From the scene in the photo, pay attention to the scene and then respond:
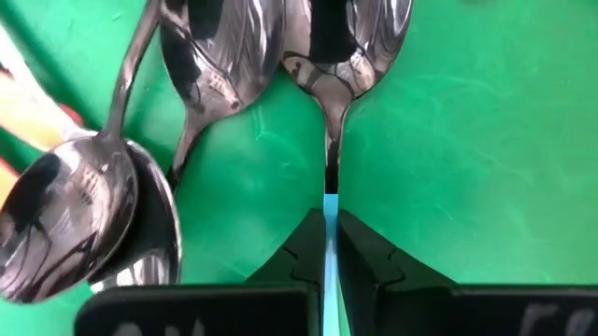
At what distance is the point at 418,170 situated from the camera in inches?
3.87

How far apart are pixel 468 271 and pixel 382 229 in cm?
3.2

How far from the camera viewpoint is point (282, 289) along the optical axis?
36mm

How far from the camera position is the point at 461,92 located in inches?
3.76

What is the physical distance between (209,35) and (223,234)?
65 millimetres

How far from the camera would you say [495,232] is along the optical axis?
100 millimetres

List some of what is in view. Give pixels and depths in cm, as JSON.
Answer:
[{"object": "spoon", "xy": [329, 56], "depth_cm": 9.0}]

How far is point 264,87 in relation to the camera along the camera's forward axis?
91 millimetres

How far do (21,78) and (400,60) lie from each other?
117 millimetres

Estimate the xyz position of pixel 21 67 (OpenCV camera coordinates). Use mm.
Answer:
(-86, -32, 92)

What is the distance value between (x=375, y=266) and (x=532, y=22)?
0.090m

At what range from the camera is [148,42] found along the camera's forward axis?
0.093 meters

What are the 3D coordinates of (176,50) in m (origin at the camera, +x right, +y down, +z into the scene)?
(-0.037, -0.036, 0.089)

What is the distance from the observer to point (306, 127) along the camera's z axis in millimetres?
100

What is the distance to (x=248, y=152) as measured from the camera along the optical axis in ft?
0.333
